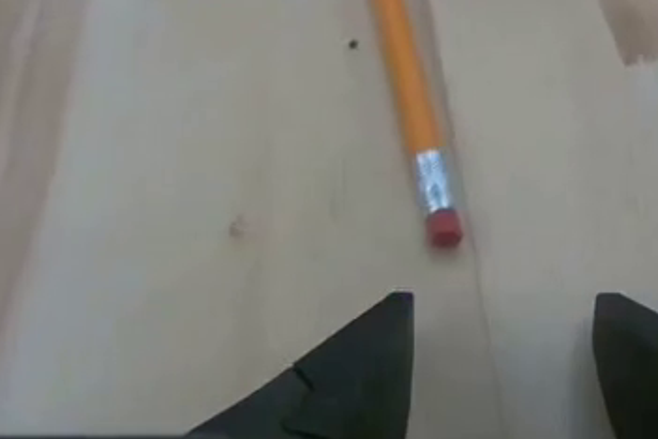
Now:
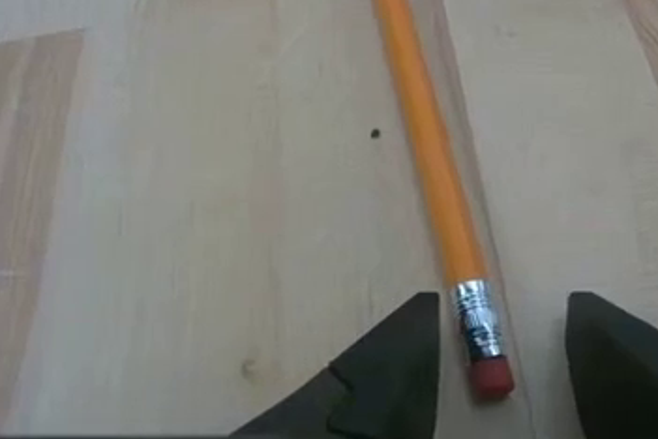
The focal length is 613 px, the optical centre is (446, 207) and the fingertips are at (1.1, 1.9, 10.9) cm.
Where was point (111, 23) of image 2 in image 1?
out of view
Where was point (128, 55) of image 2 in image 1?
out of view
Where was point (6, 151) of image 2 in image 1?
[23, 60]
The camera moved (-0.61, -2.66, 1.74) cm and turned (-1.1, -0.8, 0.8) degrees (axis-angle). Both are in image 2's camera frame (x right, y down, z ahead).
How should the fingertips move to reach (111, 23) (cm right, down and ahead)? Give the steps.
Match in image 1: out of view, so can't triangulate
Depth by eye ≈ 15.7 cm
Right of the camera = (x − centre x) × depth ÷ focal length = (111 − 446) × 15.7 ÷ 613 = -8.6 cm
Down from the camera = (y − centre y) × depth ÷ focal length = (23 − 207) × 15.7 ÷ 613 = -4.7 cm
From the fingertips = (right, down, depth) − fingertips = (-8.6, -4.7, 15.7) − (1.1, 1.9, 10.9) = (-9.7, -6.6, 4.8) cm
Would the fingertips close on that exact spot? no
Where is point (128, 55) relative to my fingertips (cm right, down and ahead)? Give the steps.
Match in image 1: out of view, so can't triangulate
Depth by eye ≈ 15.1 cm
Right of the camera = (x − centre x) × depth ÷ focal length = (128 − 446) × 15.1 ÷ 613 = -7.8 cm
Down from the camera = (y − centre y) × depth ÷ focal length = (55 − 207) × 15.1 ÷ 613 = -3.7 cm
From the fingertips = (right, down, depth) − fingertips = (-7.8, -3.7, 15.1) − (1.1, 1.9, 10.9) = (-8.9, -5.6, 4.2) cm
Would the fingertips close on that exact spot? no
